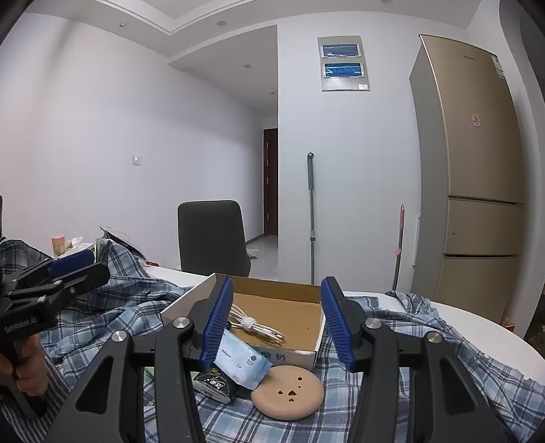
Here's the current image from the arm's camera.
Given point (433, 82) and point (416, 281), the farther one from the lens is point (416, 281).
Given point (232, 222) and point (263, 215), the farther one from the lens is point (263, 215).
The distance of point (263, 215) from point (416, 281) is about 3566 millimeters.
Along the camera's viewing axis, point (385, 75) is 1100 millimeters out.
